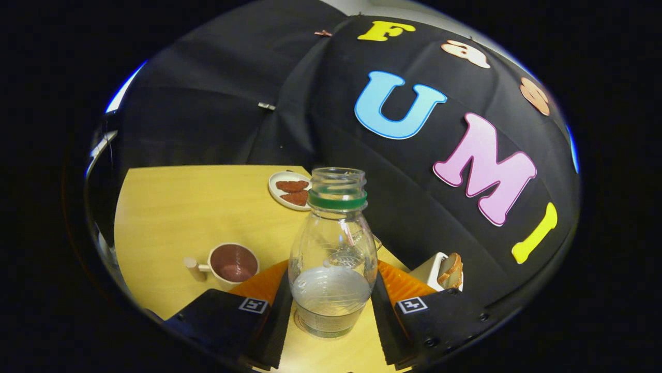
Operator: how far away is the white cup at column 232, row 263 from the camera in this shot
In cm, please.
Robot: Approximately 24.5 centimetres.
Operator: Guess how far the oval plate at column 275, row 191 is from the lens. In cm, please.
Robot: Approximately 54.6 centimetres.
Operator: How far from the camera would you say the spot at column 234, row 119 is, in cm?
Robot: Approximately 74.5 centimetres.
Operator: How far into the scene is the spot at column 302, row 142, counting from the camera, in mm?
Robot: Approximately 825 millimetres.
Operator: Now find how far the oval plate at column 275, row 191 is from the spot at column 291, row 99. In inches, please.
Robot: Approximately 26.2 inches.
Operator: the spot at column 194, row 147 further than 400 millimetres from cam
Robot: Yes.
